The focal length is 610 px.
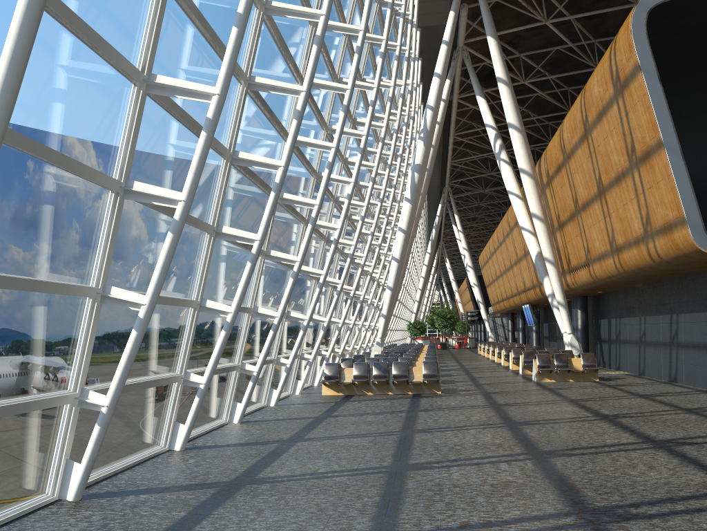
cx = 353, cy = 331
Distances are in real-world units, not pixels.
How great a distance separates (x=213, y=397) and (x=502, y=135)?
44575 millimetres

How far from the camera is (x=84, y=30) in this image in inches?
204

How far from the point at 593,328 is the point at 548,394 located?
12529 mm

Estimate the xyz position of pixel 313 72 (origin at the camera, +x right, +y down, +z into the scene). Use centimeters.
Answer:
(-58, -372, 877)

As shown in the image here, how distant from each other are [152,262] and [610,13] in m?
32.4

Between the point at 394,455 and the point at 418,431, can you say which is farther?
the point at 418,431

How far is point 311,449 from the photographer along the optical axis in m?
8.84

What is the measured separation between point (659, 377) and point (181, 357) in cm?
1566

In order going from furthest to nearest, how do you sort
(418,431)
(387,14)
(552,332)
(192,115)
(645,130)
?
(552,332), (387,14), (645,130), (418,431), (192,115)

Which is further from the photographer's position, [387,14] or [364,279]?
[364,279]

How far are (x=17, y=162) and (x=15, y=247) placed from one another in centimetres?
69

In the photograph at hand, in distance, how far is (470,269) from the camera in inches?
2165

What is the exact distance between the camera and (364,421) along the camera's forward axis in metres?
11.5

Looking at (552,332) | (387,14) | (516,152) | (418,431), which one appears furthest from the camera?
(552,332)

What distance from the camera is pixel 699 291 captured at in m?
15.9

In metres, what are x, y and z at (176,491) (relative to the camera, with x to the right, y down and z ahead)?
(-1.92, 1.74, 6.61)

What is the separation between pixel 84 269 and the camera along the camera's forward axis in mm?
6105

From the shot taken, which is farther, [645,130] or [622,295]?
[622,295]

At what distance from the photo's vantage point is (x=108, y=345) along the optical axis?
6.88 meters

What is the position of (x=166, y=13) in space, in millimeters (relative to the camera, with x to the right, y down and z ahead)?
(-2001, -3405, 6522)

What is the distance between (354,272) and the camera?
2412 cm

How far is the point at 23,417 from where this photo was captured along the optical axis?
569 centimetres

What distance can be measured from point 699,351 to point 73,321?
15538 millimetres
